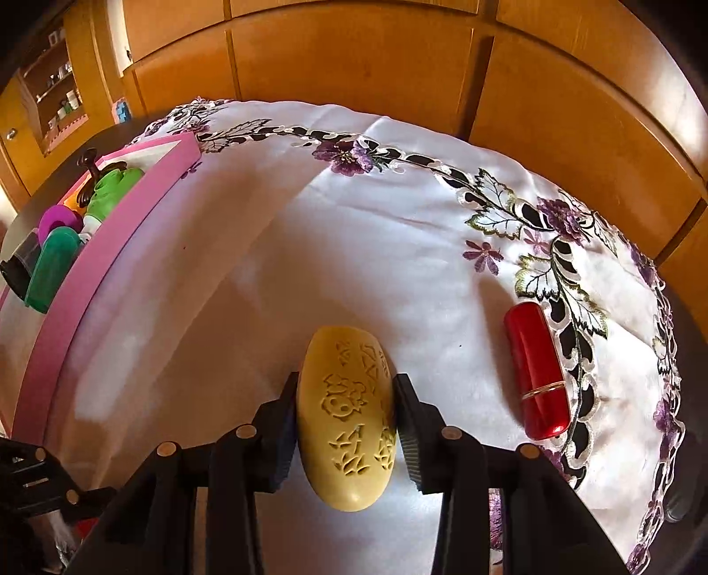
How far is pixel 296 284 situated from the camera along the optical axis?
14.4cm

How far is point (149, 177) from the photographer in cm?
15.4

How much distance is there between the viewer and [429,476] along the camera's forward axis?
65mm

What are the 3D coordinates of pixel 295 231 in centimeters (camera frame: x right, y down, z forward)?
(-3.2, -4.8, 16.2)

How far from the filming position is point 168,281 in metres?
0.141

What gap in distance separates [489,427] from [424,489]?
0.214 feet

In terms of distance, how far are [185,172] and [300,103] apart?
0.191 m

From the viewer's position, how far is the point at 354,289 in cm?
14.4

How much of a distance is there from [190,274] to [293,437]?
115mm

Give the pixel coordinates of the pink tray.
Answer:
[84, 283]

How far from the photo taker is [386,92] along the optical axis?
0.274 metres

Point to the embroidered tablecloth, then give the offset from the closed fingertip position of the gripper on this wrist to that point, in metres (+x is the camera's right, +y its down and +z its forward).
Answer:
(354, 248), offset (0.003, -0.072, 0.029)

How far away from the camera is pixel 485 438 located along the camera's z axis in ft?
0.352

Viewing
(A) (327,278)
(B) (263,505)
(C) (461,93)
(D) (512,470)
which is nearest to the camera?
(D) (512,470)

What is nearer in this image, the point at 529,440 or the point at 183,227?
the point at 529,440

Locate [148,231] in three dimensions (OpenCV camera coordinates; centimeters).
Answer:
(-15.4, -5.9, 16.2)

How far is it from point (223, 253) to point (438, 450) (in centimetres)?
15.2

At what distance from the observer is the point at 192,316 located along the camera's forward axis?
0.429ft

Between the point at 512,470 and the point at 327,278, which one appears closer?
the point at 512,470
